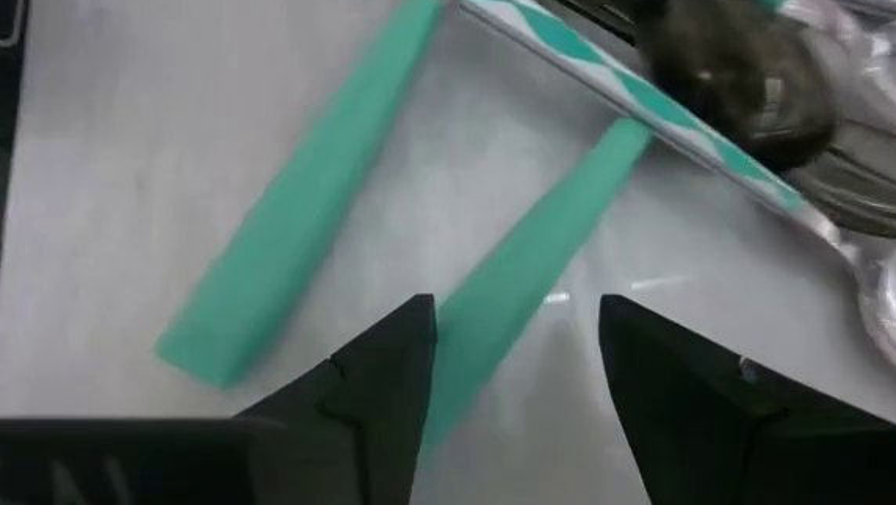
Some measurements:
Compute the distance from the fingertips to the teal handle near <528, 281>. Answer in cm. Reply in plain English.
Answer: The fingertips are 1.0 cm from the teal handle near <528, 281>.
